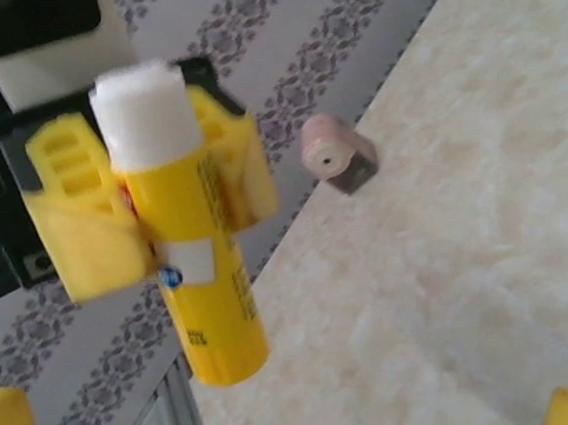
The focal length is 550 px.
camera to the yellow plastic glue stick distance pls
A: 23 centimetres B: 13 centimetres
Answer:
B
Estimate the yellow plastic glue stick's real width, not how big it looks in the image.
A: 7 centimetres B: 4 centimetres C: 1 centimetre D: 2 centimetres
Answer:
D
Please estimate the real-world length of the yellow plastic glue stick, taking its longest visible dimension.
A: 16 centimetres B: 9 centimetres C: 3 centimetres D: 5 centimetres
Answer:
B
